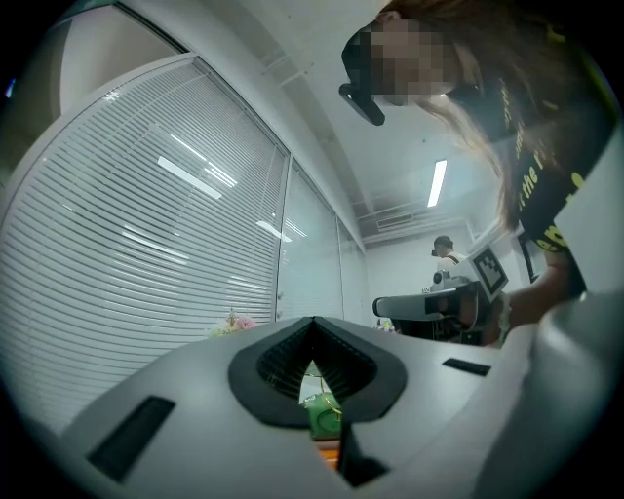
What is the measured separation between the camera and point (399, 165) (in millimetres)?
2255

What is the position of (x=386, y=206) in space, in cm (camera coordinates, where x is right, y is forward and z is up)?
(180.8, 329.7, 102.4)

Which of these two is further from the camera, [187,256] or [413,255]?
[413,255]

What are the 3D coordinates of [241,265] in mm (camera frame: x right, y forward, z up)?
(-329, 639, -82)

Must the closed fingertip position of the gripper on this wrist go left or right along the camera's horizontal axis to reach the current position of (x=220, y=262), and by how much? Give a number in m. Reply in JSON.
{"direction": "left", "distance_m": 0.388}

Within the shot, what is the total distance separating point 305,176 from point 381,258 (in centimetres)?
315.4

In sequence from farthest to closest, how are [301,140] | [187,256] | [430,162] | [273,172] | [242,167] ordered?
[430,162] > [301,140] > [273,172] > [242,167] > [187,256]

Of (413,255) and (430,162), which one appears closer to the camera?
(430,162)

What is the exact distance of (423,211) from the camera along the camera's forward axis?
10.064 ft

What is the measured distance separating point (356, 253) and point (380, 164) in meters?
1.731

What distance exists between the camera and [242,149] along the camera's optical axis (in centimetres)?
74.2

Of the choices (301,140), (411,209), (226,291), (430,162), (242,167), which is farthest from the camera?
(411,209)

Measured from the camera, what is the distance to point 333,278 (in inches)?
60.43

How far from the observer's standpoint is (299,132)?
147.1 cm

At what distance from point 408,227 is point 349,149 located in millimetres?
2326

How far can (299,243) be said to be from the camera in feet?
3.595

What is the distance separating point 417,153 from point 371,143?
2.961ft

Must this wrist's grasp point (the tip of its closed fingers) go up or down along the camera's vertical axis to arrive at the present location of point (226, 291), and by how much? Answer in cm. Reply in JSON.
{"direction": "down", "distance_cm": 12.9}

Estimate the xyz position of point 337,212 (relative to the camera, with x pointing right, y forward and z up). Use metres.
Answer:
(0.375, 2.121, 0.519)

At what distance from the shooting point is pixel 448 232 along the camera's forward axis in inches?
122.41

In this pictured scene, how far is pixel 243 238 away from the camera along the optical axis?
0.678 metres

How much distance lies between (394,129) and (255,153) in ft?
7.021

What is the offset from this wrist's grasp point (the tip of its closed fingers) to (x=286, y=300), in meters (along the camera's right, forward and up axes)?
(-0.162, 0.719, -0.257)

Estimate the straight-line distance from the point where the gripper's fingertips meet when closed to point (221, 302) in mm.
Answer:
575

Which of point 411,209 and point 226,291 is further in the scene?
point 411,209

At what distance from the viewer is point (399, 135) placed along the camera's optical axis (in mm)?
1761

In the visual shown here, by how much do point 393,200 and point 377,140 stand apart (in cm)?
159.1
